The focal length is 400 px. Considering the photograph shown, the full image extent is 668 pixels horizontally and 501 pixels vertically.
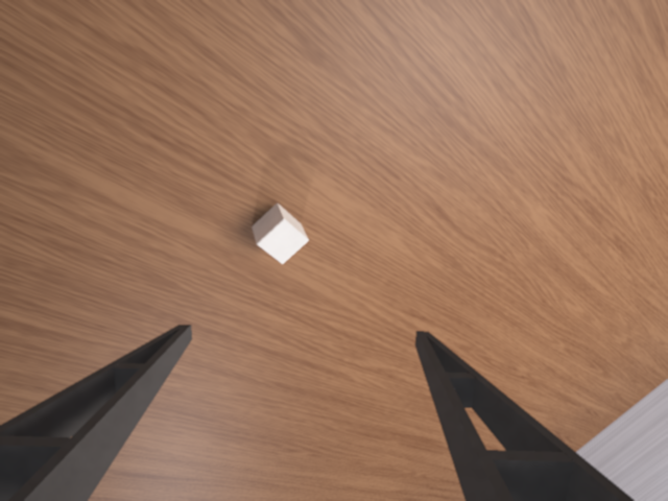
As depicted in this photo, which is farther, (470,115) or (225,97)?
(470,115)

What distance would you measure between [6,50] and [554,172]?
0.42 m

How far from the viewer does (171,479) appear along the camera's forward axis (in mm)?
458

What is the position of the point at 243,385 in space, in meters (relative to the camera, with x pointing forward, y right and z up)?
(0.412, -0.093, -0.139)

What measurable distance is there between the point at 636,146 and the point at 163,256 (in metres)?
0.45

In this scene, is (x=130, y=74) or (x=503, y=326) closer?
(x=130, y=74)

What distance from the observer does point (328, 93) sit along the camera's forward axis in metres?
0.28

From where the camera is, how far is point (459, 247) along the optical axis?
0.40 metres

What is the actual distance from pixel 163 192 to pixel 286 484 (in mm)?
440

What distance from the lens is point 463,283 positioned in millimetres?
430

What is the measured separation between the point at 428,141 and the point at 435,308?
192 millimetres

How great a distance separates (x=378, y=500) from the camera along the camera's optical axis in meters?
0.65

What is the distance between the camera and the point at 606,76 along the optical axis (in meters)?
0.34

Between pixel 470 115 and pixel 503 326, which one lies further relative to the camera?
pixel 503 326

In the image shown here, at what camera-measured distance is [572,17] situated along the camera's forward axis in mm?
306

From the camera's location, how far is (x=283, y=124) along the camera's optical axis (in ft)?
0.93

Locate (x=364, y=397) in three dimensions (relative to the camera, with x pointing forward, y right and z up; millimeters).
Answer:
(485, 37, -177)

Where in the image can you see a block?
[279,234]
